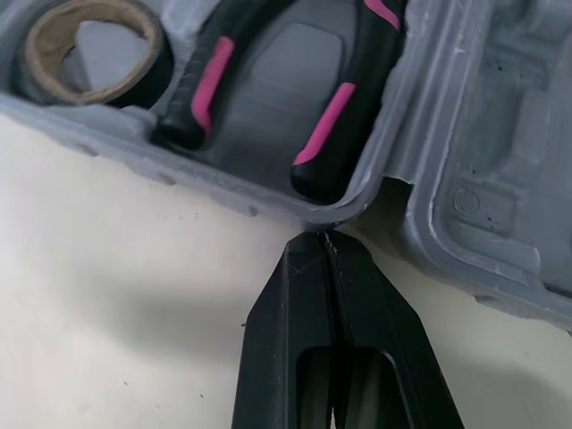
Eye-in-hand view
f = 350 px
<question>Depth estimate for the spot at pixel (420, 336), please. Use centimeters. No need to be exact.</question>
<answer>6 cm</answer>
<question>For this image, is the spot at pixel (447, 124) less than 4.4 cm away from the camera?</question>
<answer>no</answer>
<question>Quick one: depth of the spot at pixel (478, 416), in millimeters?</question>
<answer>85 mm</answer>
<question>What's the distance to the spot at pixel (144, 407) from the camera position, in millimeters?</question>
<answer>83 mm</answer>
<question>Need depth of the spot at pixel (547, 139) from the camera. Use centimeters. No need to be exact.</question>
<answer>10 cm</answer>
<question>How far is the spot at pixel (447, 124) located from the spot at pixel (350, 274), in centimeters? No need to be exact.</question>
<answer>5 cm</answer>
